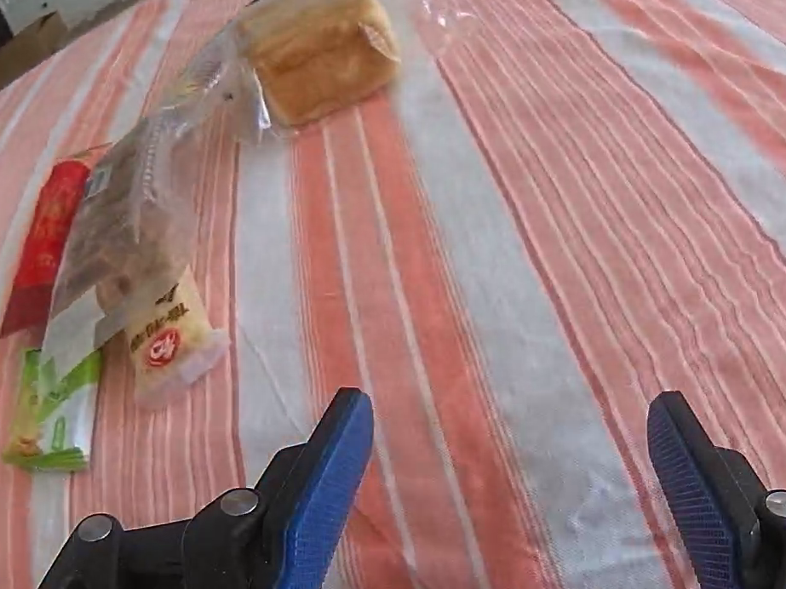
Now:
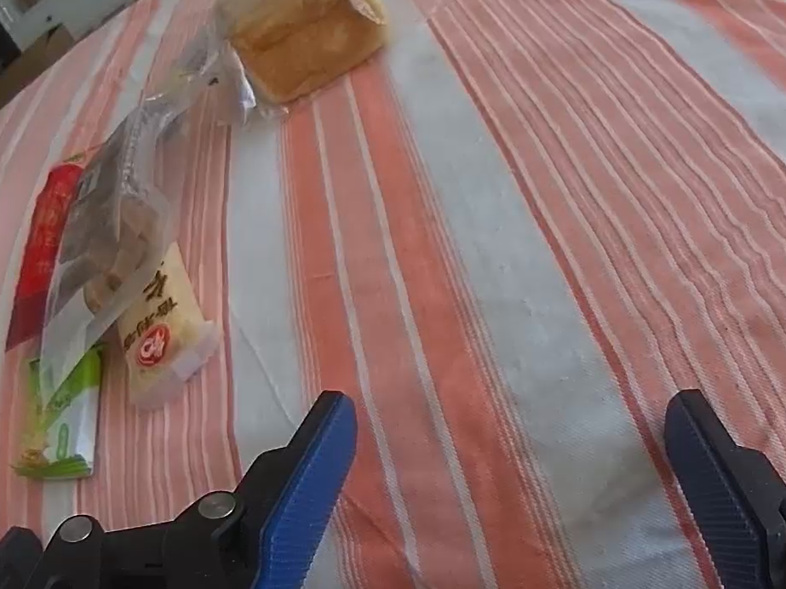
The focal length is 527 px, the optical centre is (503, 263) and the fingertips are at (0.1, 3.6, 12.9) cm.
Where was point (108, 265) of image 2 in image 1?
[119, 266]
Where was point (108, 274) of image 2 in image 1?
[119, 275]
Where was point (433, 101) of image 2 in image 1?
[439, 139]
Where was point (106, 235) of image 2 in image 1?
[121, 237]
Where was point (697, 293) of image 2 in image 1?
[674, 334]
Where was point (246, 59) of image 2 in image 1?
[264, 79]
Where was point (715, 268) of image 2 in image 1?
[691, 313]
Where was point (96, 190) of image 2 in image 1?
[108, 190]
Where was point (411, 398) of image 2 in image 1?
[412, 412]
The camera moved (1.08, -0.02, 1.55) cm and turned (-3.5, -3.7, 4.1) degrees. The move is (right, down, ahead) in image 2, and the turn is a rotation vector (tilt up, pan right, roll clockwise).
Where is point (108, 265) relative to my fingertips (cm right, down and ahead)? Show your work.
Same point in image 1: (119, 266)
Lens distortion: too large to triangulate
Depth: about 14.0 cm
Right of the camera: about -13.2 cm
Down from the camera: about 0.1 cm
Offset = (right, down, depth) - fingertips = (-13.2, 0.1, 14.0) - (0.1, 3.6, 12.9) = (-13.3, -3.5, 1.1) cm
Would closing now pinch that exact spot? no
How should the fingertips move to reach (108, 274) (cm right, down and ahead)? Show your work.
Same point in image 1: (119, 275)
Lens distortion: too large to triangulate
Depth: about 13.9 cm
Right of the camera: about -13.1 cm
Down from the camera: about 0.4 cm
Offset = (right, down, depth) - fingertips = (-13.1, 0.4, 13.9) - (0.1, 3.6, 12.9) = (-13.2, -3.2, 1.0) cm
Would closing now pinch that exact spot? no
